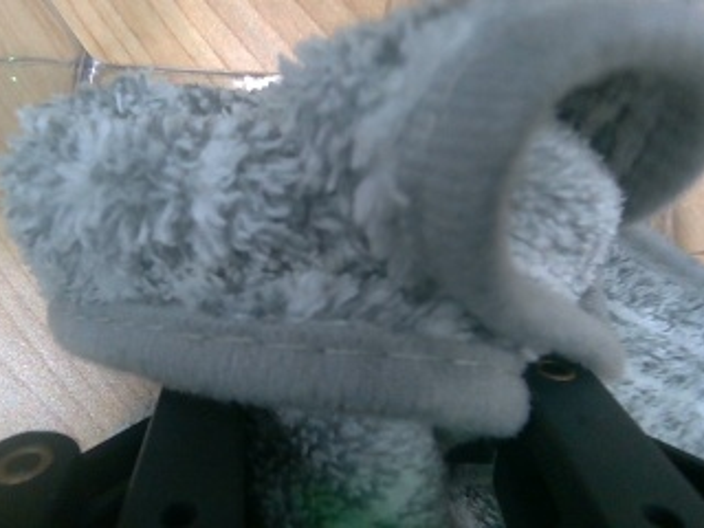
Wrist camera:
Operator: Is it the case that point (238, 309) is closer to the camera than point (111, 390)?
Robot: Yes
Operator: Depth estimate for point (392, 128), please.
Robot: About 62 mm
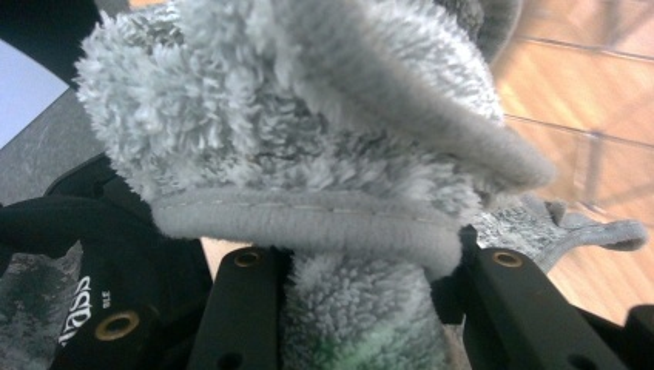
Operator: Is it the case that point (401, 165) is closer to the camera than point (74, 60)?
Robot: Yes
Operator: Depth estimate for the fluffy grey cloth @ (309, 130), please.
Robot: About 66 mm
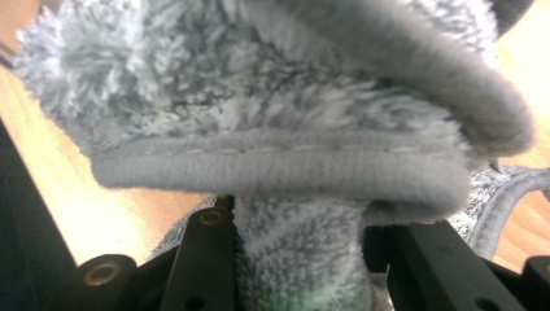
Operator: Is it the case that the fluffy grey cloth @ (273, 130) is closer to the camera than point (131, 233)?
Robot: Yes
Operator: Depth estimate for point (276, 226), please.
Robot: About 60 mm
